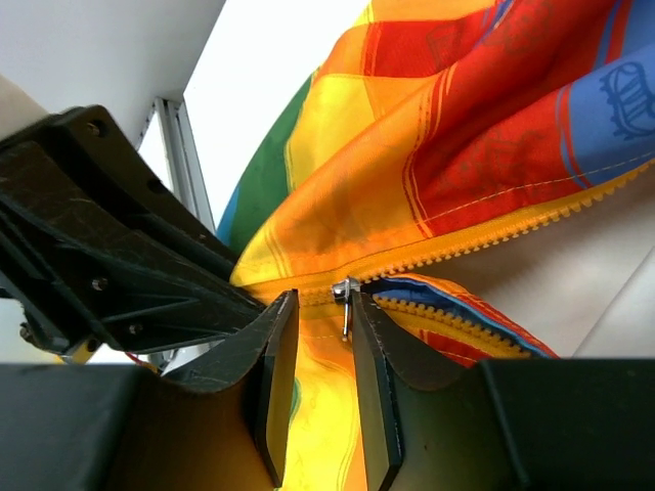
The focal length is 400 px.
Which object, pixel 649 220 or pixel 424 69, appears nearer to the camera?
pixel 649 220

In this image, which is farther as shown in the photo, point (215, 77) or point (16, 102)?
point (215, 77)

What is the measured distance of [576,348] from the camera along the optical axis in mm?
140

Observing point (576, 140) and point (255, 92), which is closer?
point (576, 140)

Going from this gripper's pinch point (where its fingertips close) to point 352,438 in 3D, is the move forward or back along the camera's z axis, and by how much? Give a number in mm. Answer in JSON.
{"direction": "forward", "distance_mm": 40}

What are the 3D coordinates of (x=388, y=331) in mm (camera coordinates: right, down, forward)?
(16, 22, 100)

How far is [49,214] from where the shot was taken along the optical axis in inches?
5.56

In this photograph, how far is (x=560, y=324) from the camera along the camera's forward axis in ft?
0.473

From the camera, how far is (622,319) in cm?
12.8

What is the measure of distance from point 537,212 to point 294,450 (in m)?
0.175

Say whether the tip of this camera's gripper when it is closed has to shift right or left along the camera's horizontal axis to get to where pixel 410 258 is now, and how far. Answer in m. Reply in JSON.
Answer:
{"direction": "right", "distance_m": 0.032}

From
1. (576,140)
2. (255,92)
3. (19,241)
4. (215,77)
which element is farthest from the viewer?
(215,77)

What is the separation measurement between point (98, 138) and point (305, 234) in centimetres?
9.3

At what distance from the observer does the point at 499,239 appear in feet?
0.455

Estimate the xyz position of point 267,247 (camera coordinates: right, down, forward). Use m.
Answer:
(-0.023, 0.001, 0.165)

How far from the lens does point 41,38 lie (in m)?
0.539

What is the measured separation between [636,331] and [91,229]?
0.619ft

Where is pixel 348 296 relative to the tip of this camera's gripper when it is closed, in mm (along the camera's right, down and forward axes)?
(9, -1, 2)

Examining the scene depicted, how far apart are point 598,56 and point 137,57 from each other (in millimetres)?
637

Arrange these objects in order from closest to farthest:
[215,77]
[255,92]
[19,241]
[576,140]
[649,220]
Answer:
[576,140]
[649,220]
[19,241]
[255,92]
[215,77]

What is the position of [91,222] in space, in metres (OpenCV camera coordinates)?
(-0.086, -0.008, 0.149)

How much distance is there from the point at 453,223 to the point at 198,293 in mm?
102

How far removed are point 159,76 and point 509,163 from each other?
63.8 centimetres

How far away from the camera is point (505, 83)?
0.410 feet

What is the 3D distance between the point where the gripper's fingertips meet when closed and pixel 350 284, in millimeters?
12

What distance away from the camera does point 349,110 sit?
0.177 m

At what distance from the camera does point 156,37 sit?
58.2cm
